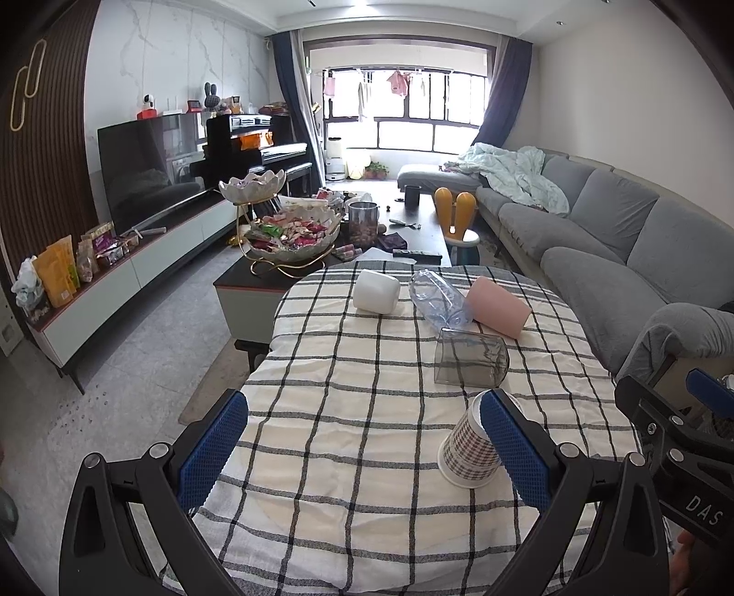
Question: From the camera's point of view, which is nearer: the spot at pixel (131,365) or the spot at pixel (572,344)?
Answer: The spot at pixel (572,344)

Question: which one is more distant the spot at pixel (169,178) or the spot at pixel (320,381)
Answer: The spot at pixel (169,178)

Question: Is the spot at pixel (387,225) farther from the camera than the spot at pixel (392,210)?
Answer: No

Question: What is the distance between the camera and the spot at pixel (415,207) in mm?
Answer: 1391 mm

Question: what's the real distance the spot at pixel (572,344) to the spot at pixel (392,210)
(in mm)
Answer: 1108 mm

